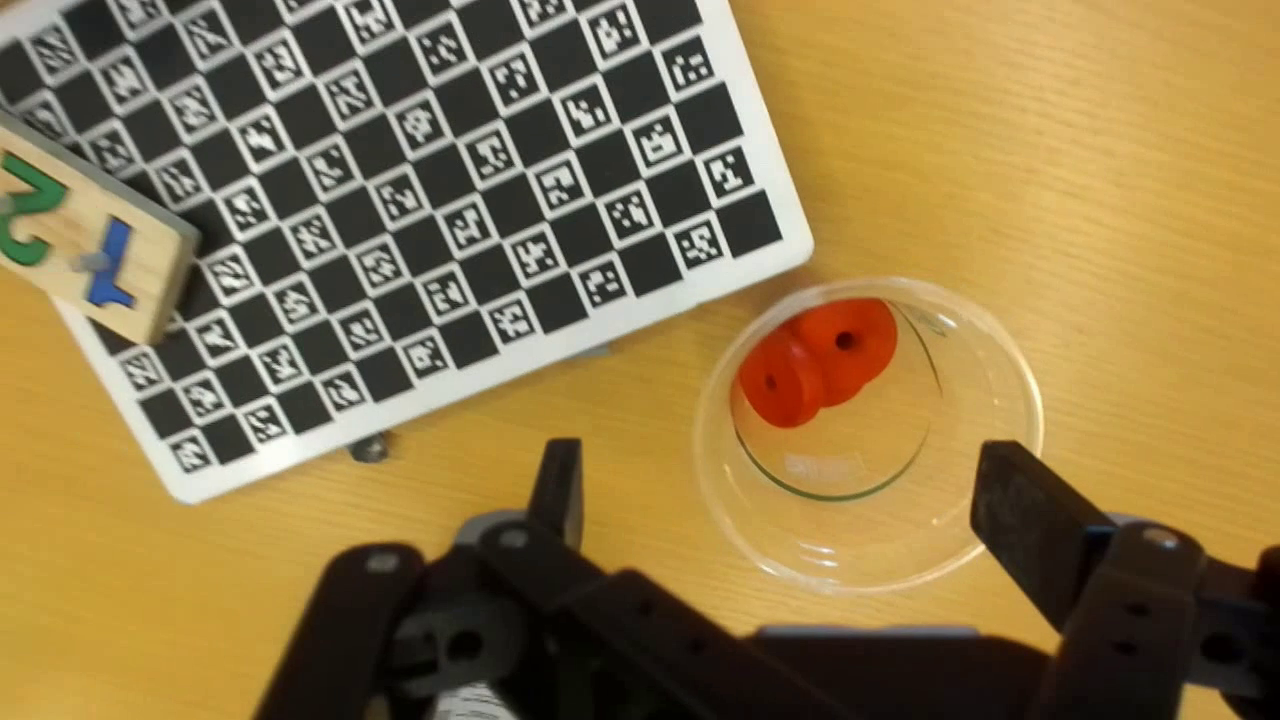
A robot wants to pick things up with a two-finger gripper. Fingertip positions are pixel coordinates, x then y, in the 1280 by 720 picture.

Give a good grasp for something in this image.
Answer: [[760, 295], [867, 406]]

